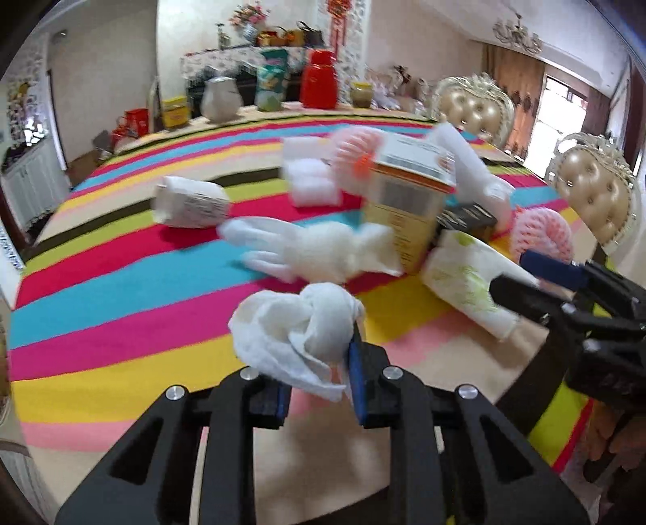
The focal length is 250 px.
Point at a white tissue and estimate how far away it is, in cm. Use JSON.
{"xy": [290, 336], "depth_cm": 8.8}
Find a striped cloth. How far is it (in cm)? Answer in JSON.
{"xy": [126, 303], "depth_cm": 16.2}
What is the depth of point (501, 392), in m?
0.13
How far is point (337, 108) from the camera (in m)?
0.80
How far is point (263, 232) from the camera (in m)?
0.18
